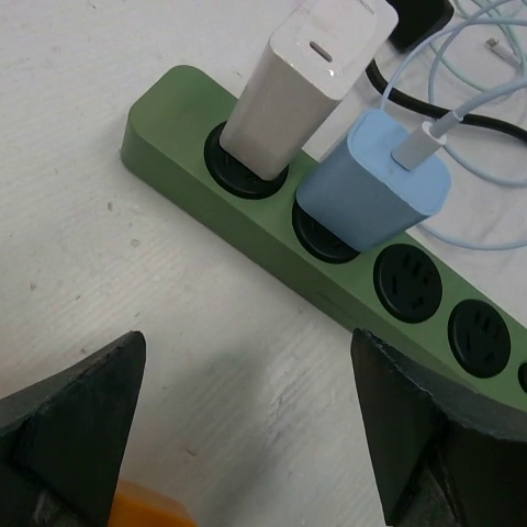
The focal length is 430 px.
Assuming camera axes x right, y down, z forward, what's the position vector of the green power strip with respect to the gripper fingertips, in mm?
-31, -86, 23

